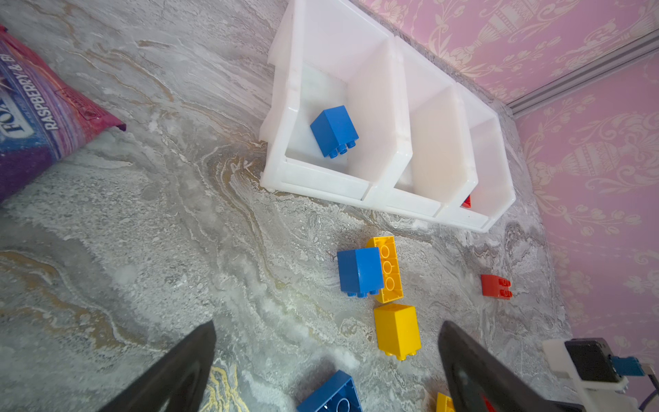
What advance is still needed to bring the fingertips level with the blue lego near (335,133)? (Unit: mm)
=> 183 mm
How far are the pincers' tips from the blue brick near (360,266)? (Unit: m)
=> 0.132 m
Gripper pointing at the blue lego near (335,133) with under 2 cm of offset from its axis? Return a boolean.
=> false
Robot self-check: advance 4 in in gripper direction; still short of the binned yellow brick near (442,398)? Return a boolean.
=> false
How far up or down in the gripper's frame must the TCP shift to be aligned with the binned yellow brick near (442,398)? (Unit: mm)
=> 211 mm down
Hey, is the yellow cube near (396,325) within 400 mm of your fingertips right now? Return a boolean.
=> true
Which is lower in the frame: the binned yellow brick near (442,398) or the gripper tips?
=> the binned yellow brick near (442,398)
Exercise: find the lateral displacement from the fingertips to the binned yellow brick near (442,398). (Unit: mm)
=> 130 mm to the right
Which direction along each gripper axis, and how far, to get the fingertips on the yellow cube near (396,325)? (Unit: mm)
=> 70 mm to the right, 118 mm down, 91 mm forward
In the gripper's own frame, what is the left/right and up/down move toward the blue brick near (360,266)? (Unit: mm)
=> 32 mm to the right, 64 mm down
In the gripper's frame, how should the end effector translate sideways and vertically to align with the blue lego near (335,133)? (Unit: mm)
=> 9 mm to the right, 39 mm up
